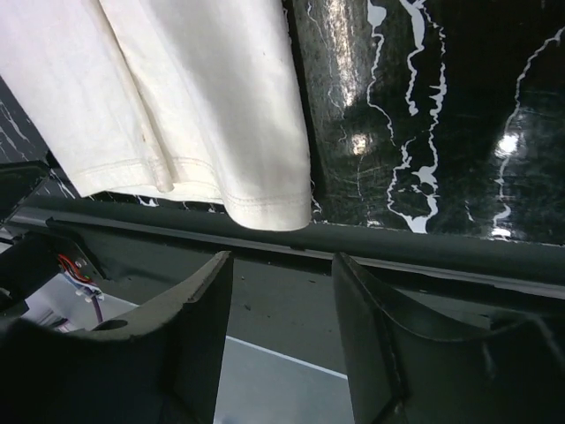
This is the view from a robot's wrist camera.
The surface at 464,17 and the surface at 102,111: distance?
approx. 21.6 cm
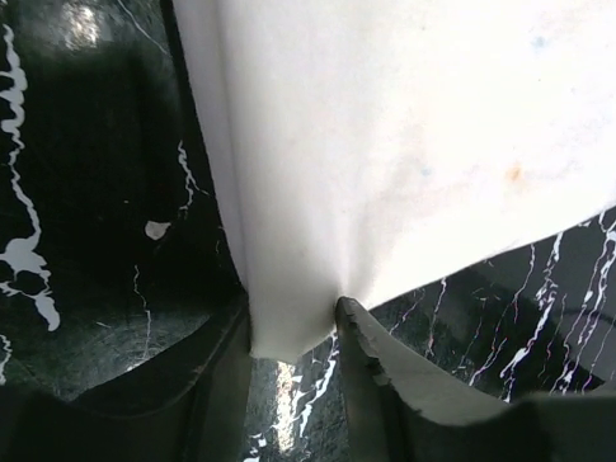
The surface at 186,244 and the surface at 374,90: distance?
approx. 6.4 cm
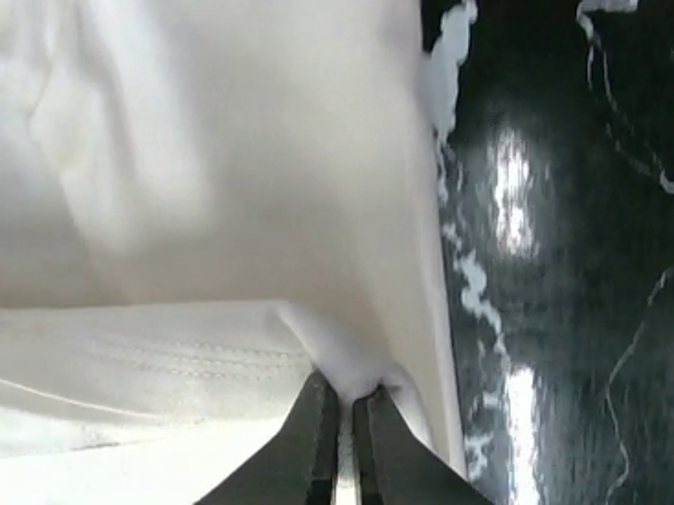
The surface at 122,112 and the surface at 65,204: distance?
approx. 3.1 cm
